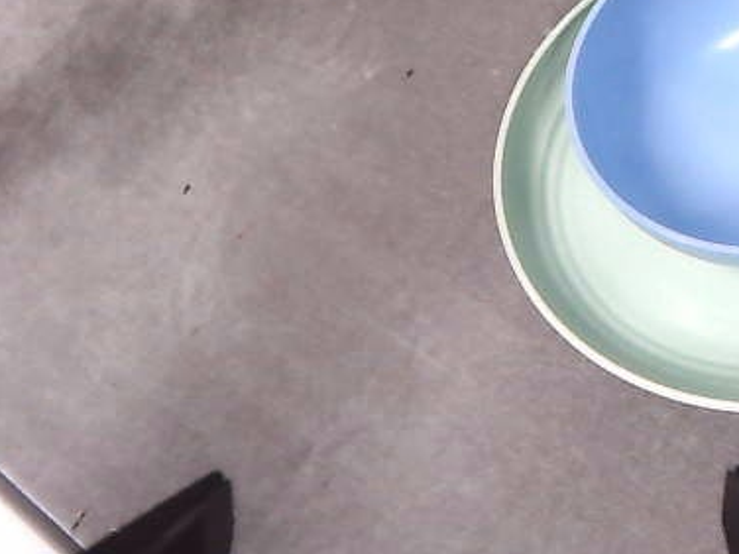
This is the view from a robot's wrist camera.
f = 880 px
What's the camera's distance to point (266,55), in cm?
Approximately 45.2 centimetres.
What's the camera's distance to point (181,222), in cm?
Approximately 43.4 centimetres.
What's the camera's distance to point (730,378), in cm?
Approximately 30.3 centimetres.
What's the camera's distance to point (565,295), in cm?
Approximately 34.0 centimetres.
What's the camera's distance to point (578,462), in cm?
Approximately 32.0 centimetres.
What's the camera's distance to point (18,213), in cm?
Approximately 47.8 centimetres.
